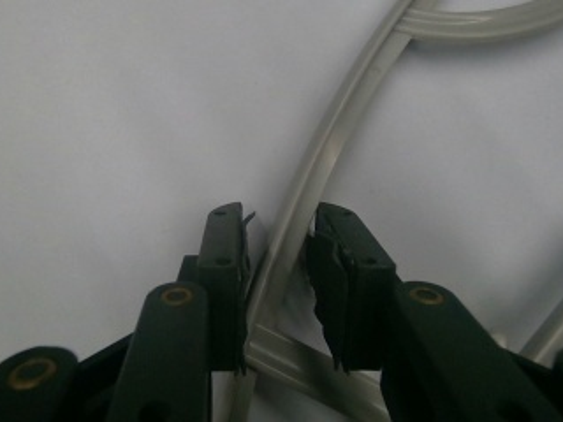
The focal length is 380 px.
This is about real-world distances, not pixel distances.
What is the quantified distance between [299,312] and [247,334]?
0.016 m

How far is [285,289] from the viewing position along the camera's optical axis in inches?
3.72

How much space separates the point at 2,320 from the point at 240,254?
0.246 ft

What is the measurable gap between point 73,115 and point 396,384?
0.364 feet

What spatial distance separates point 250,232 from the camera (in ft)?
0.308

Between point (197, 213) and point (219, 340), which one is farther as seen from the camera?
point (197, 213)

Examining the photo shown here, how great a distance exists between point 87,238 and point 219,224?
0.150 ft

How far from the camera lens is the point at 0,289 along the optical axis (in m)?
0.100

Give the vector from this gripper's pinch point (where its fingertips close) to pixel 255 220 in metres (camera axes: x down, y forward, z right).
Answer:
(-0.006, -0.015, -0.005)

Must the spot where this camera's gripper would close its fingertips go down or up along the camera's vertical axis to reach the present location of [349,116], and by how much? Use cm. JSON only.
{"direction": "up", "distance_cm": 3.7}

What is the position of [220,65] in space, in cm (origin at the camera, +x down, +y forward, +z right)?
(-4.5, 11.8, -1.9)

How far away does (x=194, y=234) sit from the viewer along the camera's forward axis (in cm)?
10.8

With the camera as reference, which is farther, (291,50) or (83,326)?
(291,50)

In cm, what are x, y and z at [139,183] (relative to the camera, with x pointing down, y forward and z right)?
(-0.8, 10.9, -4.2)

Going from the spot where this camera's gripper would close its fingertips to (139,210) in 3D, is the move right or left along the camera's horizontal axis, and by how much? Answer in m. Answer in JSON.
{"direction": "left", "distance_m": 0.040}

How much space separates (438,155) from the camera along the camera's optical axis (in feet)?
0.390

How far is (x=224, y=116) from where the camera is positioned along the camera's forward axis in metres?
0.115

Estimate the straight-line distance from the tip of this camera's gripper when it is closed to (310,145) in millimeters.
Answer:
30

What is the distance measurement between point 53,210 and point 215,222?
0.054 m

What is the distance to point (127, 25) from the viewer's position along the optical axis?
0.385 feet

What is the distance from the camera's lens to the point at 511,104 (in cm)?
12.4

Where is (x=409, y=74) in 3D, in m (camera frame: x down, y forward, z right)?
(-0.043, 0.123, 0.039)

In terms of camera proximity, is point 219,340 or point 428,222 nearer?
point 219,340

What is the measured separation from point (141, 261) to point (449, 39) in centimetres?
11.6

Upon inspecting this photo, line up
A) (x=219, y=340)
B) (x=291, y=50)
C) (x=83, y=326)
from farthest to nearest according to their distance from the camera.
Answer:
(x=291, y=50) → (x=83, y=326) → (x=219, y=340)

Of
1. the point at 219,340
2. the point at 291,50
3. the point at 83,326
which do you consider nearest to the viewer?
the point at 219,340

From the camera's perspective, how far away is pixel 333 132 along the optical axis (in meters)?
0.114
